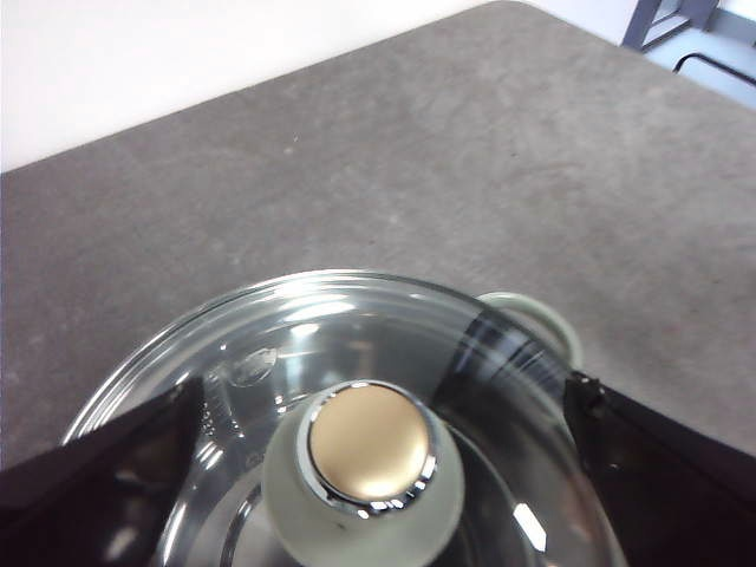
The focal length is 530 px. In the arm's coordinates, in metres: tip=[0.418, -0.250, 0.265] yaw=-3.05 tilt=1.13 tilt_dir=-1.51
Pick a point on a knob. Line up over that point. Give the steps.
Knob: pixel (367, 442)
Going straight down, the gripper lands at: (376, 480)
Gap right in the picture ≈ -0.003 m
Gap up in the picture ≈ 0.012 m
Picture right, in the arm's axes = (cos(yaw), sin(yaw)) = (cos(-3.05), sin(-3.05)) = (-0.996, -0.091)
Picture up, in the arm's axes = (-sin(yaw), cos(yaw)) = (0.091, -0.996)
Move = gap right * picture right + gap up * picture up = -0.003 * (-0.996, -0.091) + 0.012 * (0.091, -0.996) = (0.004, -0.012) m
Goal = tip + move = (0.418, -0.250) + (0.004, -0.012) = (0.422, -0.262) m
Length of the move = sqrt(0.004^2 + (-0.012)^2) = 0.013 m
Lined up before the move (within 0.02 m)? 0.013 < 0.02, so yes
